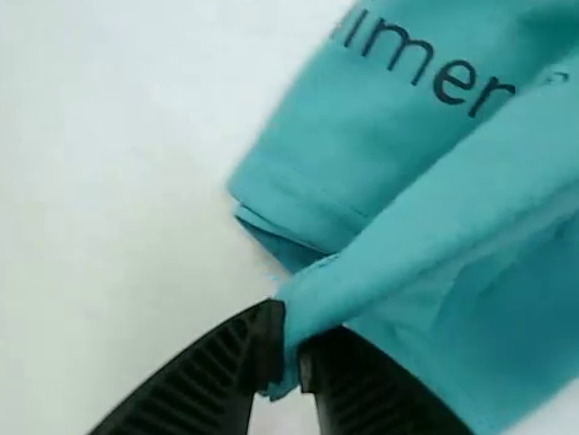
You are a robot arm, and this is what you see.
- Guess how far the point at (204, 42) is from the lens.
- Somewhere near 8.7 inches.
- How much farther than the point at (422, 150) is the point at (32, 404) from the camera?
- Roughly 4.1 inches.
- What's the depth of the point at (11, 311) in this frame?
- It's 11.0 inches away.
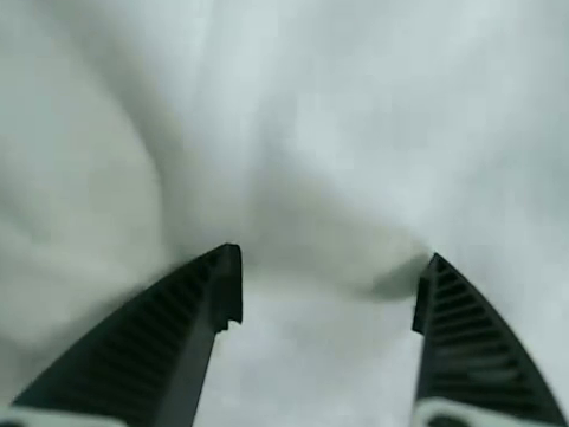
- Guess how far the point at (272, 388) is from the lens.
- Somewhere near 6.1 inches.
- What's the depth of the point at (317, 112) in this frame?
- It's 5.2 inches away.
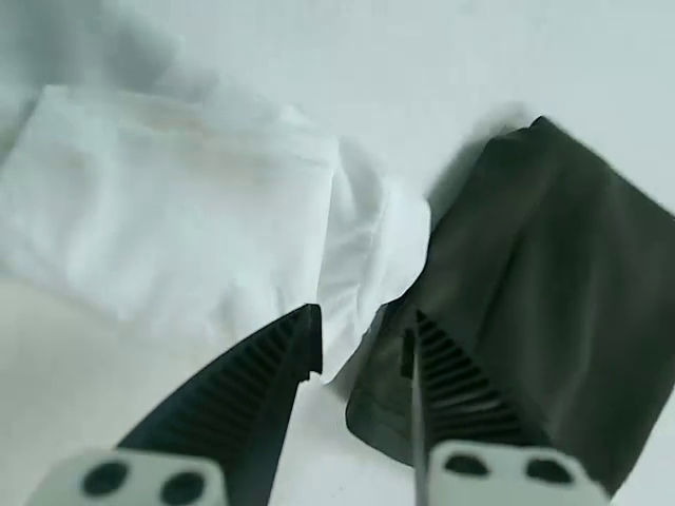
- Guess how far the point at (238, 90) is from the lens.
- Somewhere near 7.9 inches.
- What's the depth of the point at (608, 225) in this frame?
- It's 8.8 inches away.
